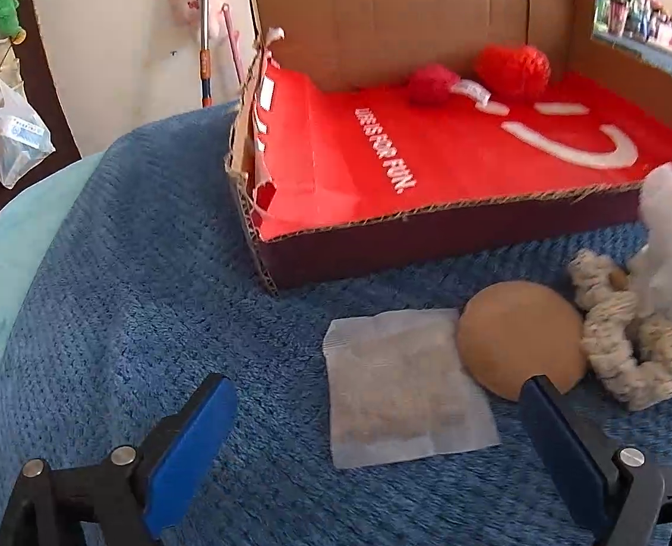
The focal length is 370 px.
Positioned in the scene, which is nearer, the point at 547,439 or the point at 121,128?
the point at 547,439

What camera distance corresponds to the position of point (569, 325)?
12.0 centimetres

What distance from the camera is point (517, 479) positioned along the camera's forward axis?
96 mm

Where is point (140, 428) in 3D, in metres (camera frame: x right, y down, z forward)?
(-0.076, 0.058, 0.116)

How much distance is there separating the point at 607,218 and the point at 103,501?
234mm

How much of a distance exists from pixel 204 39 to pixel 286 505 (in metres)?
1.226

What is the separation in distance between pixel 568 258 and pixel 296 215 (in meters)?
0.137

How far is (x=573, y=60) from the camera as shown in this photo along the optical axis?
0.314 meters

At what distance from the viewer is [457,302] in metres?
0.150

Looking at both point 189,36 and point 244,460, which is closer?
point 244,460

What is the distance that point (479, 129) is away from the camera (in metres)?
0.254

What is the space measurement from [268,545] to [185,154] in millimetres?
290

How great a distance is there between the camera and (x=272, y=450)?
115 millimetres

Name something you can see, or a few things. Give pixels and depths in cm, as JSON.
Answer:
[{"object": "beige braided scrunchie", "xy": [626, 349], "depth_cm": 10.1}, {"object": "flat white cloth square", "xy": [409, 385], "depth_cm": 12.5}]

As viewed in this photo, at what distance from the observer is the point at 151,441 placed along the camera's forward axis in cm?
7.5

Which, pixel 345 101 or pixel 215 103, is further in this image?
pixel 215 103

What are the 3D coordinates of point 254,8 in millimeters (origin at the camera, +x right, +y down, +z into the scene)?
(-81, -237, 263)

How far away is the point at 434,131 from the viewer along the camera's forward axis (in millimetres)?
258
